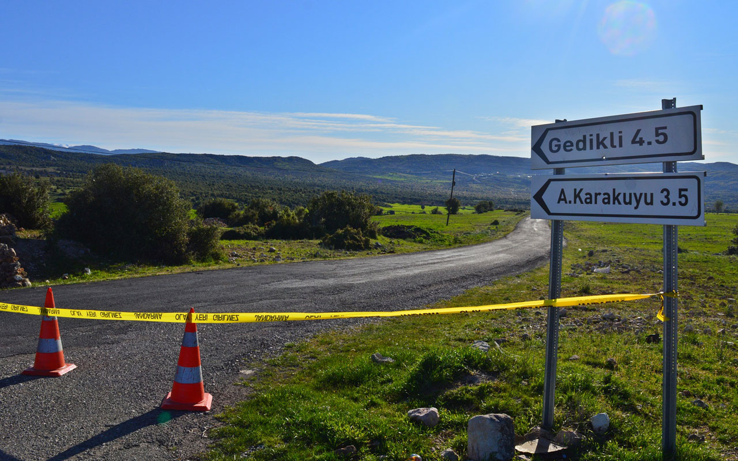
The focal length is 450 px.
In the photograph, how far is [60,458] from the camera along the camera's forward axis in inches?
153

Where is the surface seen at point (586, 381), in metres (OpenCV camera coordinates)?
(2.42, 1.68, 5.05)

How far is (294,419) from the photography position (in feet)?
14.7

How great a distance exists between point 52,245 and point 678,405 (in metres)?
17.2

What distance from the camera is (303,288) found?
43.8ft

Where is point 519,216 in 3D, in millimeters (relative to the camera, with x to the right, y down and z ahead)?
(23912, -2240, 72000)

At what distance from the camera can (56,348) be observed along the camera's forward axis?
19.6 feet

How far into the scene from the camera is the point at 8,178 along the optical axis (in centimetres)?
1620

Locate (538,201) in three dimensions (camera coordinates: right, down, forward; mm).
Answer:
(1635, -276, 4387)

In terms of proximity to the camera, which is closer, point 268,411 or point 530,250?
point 268,411

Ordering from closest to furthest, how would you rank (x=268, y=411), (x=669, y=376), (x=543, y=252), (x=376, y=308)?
(x=669, y=376), (x=268, y=411), (x=376, y=308), (x=543, y=252)

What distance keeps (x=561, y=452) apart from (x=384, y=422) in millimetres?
1580

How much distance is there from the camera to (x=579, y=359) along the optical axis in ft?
20.7

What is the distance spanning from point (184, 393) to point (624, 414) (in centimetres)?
459

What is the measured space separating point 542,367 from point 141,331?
674 centimetres

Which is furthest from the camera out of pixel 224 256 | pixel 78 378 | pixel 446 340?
pixel 224 256

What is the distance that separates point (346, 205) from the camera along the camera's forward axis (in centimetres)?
3147

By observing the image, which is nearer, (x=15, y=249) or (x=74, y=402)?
(x=74, y=402)

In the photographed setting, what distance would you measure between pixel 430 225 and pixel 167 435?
148ft

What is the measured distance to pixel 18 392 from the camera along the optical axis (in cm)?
520

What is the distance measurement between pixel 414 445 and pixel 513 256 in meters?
21.7

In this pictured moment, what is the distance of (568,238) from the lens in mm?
40219

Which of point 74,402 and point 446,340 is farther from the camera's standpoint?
point 446,340
